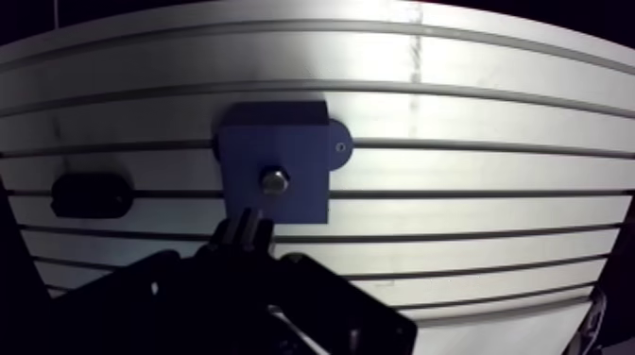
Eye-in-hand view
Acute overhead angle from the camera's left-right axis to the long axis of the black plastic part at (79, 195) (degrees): 3
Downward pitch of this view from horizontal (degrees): 65
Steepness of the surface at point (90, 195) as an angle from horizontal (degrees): 22
